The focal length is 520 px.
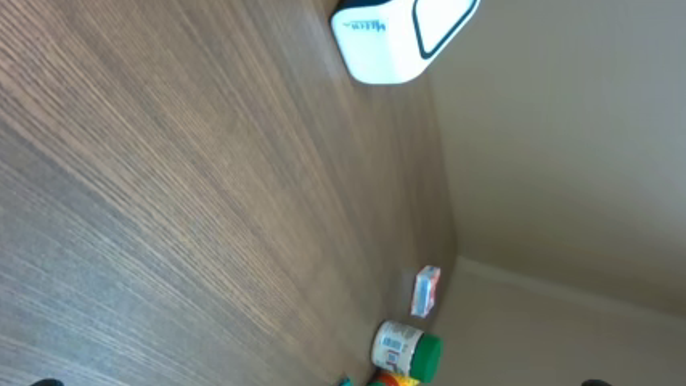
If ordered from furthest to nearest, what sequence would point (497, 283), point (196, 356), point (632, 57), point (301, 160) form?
1. point (497, 283)
2. point (632, 57)
3. point (301, 160)
4. point (196, 356)

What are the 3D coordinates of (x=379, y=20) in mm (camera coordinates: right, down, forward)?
(28, -134, 414)

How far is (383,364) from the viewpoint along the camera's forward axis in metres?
0.685

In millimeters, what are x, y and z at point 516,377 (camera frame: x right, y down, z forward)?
(324, 344, 964)

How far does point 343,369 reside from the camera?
0.634m

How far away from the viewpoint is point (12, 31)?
0.212m

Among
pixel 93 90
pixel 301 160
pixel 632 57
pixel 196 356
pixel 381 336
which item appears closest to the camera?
pixel 93 90

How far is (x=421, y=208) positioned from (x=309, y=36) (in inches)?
16.61

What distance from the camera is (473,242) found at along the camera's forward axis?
1.016m

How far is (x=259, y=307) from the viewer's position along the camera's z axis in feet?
1.414

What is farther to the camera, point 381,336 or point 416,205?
point 416,205

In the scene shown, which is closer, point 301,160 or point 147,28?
point 147,28

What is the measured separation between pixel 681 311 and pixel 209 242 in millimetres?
873

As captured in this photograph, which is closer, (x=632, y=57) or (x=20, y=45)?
(x=20, y=45)

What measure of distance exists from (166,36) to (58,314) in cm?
15.7

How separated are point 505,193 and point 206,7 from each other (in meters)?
0.631

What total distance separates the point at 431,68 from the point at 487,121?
0.110 meters

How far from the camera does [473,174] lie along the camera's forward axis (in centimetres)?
82.3

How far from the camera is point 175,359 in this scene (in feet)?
1.134

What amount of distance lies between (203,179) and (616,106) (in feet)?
1.567

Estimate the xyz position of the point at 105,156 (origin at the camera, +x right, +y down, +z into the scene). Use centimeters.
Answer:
(-12.2, -1.8, 26.4)

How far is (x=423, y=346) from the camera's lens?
0.663 metres

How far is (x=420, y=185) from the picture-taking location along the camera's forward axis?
2.452ft
